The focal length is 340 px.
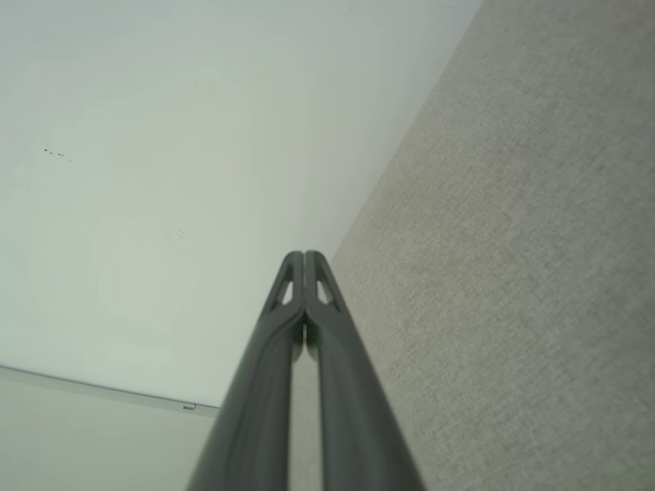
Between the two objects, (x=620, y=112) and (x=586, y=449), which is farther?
(x=620, y=112)

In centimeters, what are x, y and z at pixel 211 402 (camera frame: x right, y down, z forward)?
(-36.2, 48.8, 100.7)

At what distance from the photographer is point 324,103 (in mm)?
557

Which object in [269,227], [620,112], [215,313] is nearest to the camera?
[620,112]

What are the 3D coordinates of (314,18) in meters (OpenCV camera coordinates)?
(-0.020, -0.341, 0.489)

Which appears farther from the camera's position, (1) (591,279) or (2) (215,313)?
(2) (215,313)

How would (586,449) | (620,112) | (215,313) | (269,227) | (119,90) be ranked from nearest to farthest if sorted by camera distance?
(586,449)
(620,112)
(119,90)
(269,227)
(215,313)

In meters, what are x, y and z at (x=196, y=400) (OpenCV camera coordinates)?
(-0.404, 0.481, 0.998)

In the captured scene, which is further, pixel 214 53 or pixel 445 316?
pixel 214 53

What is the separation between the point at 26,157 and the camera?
0.505 meters

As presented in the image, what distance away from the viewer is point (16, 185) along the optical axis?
53.2 centimetres

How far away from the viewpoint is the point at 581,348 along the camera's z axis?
0.145 meters

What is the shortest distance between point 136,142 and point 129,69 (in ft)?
0.418

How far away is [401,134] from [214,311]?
1.889 feet

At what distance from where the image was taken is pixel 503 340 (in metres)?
0.179

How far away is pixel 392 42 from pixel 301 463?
582mm

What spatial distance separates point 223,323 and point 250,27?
0.640m

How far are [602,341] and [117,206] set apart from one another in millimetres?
722

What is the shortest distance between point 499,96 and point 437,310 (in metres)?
0.158

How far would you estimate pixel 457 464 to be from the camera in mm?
181

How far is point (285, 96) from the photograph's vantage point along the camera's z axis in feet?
1.789

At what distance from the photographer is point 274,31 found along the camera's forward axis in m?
0.484

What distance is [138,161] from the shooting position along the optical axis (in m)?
0.577
